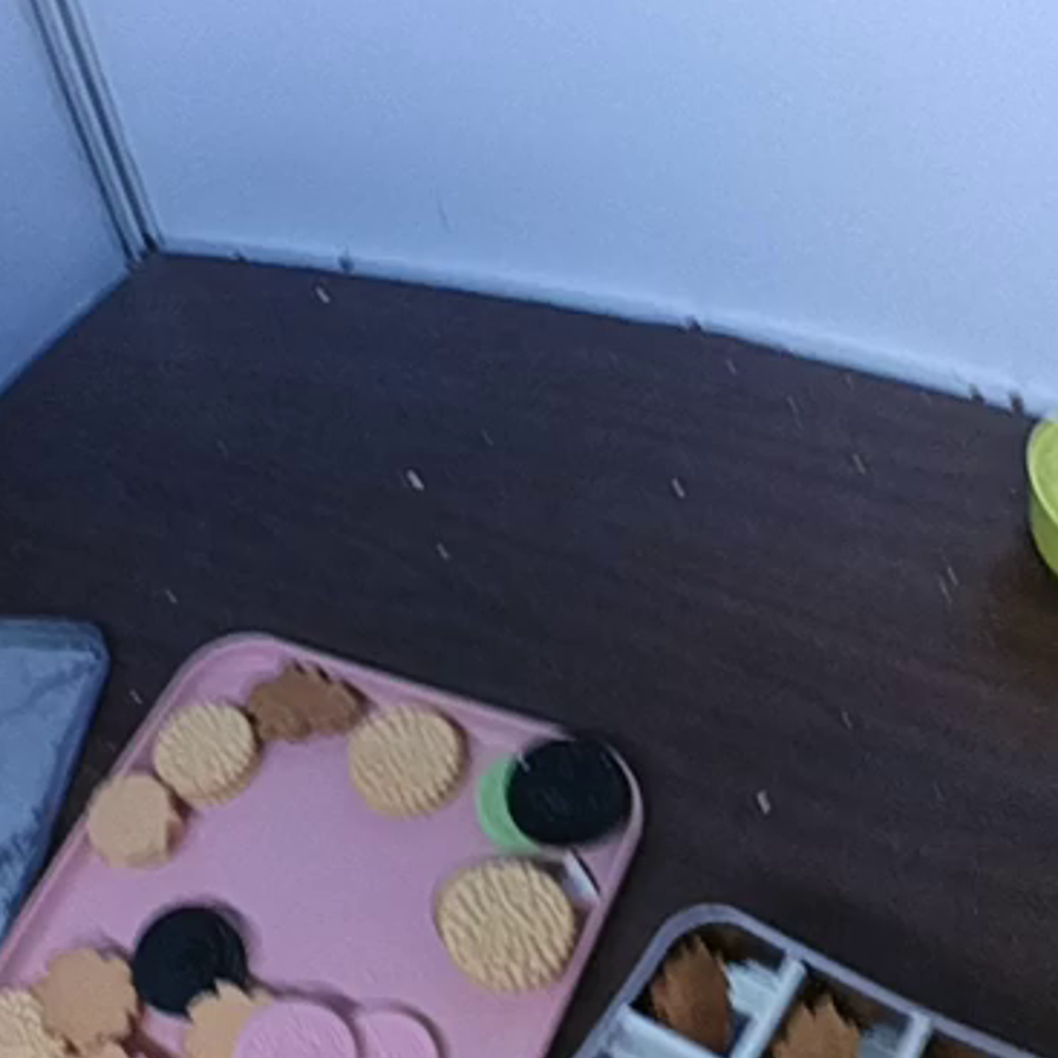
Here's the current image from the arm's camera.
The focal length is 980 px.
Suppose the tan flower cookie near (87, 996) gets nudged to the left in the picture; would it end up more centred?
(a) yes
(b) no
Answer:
(b)
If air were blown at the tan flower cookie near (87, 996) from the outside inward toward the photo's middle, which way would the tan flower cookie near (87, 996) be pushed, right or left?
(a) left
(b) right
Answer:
(b)
